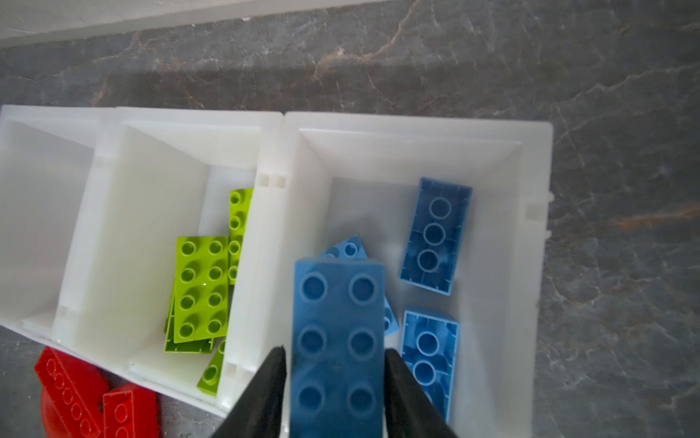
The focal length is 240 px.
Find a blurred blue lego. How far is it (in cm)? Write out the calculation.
Location: (337, 303)
Edges: (292, 347), (383, 348)
Size in pixels = √((383 - 292)² + (348 - 347)²) = 91 px
Real size ≈ 2.9 cm
Depth = focal length × real size / size in pixels = 240 × 2.9 / 91 = 7.6 cm
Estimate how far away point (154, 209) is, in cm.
18.0
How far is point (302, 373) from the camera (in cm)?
7.6
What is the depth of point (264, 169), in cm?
12.5
